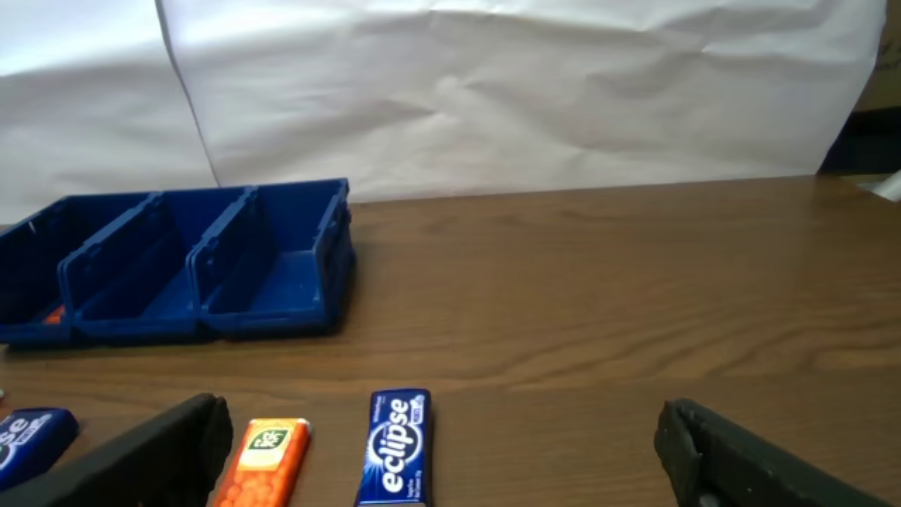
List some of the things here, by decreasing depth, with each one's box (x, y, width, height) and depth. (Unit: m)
1. white paper sheet: [163, 0, 723, 200]; 0.530 m
2. white paper sheet: [0, 0, 215, 224]; 0.523 m
3. blue plastic bin: [190, 179, 165, 155]; 0.485 m
4. blue plastic bin: [0, 193, 148, 152]; 0.414 m
5. blue plastic bin: [59, 187, 192, 158]; 0.406 m
6. blue eclipse mint pack: [0, 408, 79, 84]; 0.275 m
7. blue eclipse mint pack: [356, 389, 76, 118]; 0.261 m
8. orange tic tac box: [214, 418, 97, 89]; 0.257 m

